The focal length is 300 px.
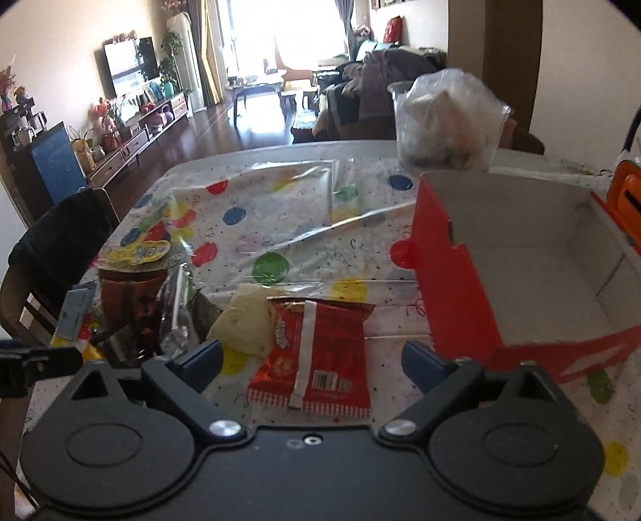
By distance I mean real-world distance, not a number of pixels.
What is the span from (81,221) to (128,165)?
2.490m

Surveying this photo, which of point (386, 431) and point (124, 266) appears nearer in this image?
point (386, 431)

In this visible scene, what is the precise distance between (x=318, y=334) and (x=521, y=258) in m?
0.299

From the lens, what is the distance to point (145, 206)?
20.07 inches

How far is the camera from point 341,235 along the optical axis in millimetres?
394

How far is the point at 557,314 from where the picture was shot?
270 millimetres

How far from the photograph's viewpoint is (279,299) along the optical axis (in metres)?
0.267

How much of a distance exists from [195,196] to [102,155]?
2.544 metres

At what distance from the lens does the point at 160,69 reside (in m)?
3.107

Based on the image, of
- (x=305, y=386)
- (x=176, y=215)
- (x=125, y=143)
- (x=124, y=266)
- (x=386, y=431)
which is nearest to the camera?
(x=386, y=431)

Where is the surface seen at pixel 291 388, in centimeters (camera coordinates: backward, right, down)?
(-22.5, -1.8, 9.1)

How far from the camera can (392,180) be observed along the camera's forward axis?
0.489m

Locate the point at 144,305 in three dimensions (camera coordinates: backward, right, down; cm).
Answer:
(-27.2, -17.6, 3.3)

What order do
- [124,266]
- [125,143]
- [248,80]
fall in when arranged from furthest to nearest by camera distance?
[248,80] > [125,143] > [124,266]

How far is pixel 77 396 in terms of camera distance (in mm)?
58

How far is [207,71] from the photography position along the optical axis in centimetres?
369.7

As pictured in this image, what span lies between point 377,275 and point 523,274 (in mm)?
197

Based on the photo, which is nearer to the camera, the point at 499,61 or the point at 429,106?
the point at 429,106

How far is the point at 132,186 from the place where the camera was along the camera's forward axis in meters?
2.394

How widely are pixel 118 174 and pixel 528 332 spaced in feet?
11.205

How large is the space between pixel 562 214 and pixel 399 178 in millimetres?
286

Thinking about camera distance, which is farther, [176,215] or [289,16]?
[289,16]

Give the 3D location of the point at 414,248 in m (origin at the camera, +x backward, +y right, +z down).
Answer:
(-0.335, 0.117, -0.030)
